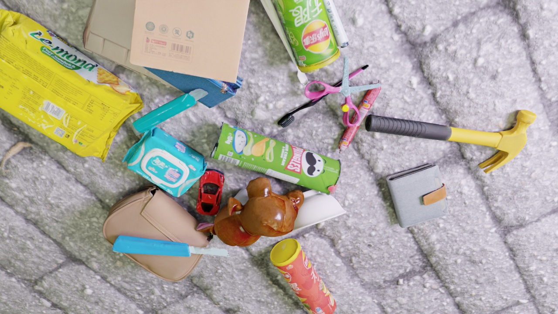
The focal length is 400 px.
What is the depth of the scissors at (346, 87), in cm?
68.7
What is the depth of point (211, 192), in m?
0.785
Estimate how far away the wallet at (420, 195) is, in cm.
80.8
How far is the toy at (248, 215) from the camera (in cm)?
76.4
